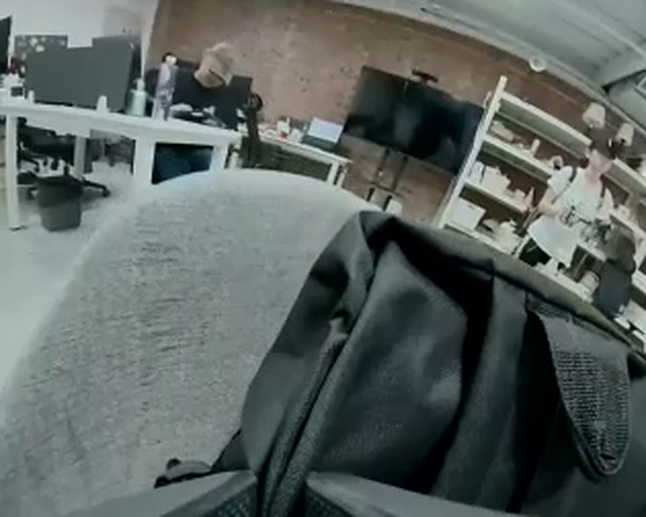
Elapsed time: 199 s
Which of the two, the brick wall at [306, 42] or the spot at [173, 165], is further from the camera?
the brick wall at [306, 42]
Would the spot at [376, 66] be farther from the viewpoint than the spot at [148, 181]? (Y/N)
Y
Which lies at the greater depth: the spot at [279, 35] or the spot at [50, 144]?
the spot at [279, 35]
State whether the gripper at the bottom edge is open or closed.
Slightly open
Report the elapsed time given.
199 s
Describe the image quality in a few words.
Somewhat soft, with muted colours
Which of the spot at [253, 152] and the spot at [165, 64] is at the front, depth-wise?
the spot at [165, 64]
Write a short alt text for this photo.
Black bag close up in an office
